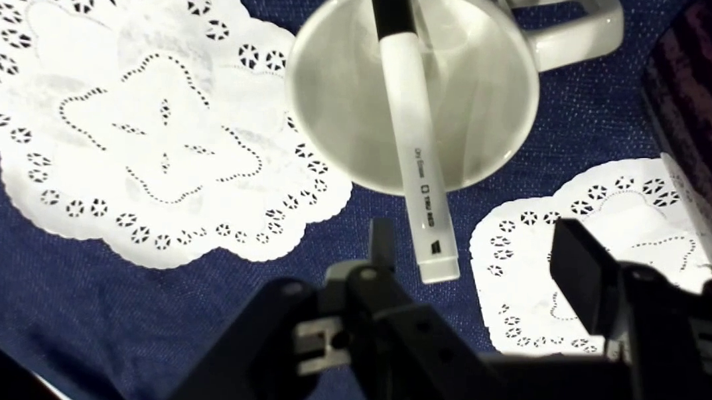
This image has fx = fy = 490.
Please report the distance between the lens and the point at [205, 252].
40.3 centimeters
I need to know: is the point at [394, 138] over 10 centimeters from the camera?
yes
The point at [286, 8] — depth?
25.3 centimeters
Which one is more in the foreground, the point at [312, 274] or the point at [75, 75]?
the point at [75, 75]
